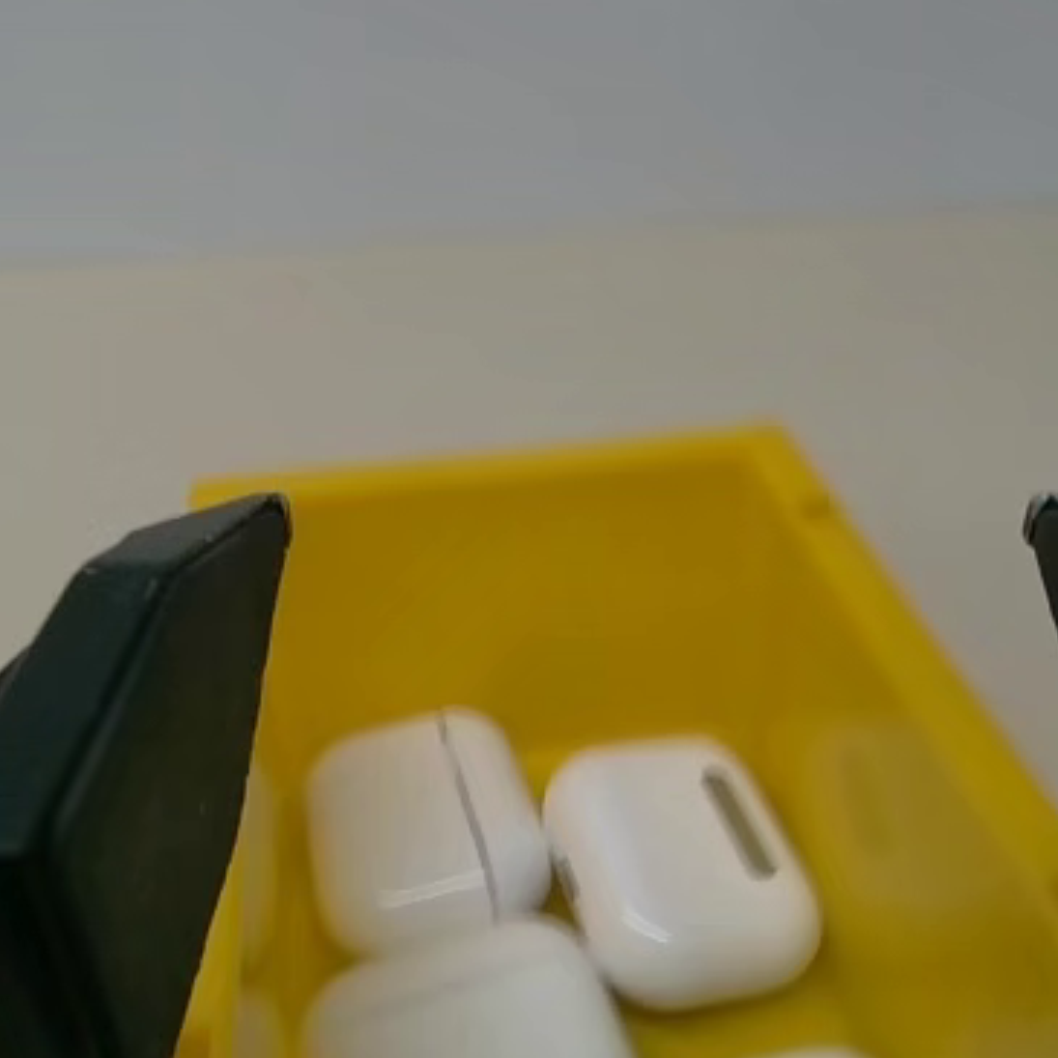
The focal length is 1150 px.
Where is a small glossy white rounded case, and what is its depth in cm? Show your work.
Pixel: (688, 894)
Opposite edges: (628, 745), (733, 999)
Apparent size = sqrt((733 - 628)**2 + (999 - 745)**2) = 275 px
Physical size ~ 5.0 cm
Distance from the camera = focal length * physical size / apparent size = 1150 * 5.0 / 275 = 20.9 cm
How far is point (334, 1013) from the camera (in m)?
0.178
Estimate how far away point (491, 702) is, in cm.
23.9
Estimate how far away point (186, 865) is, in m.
0.075
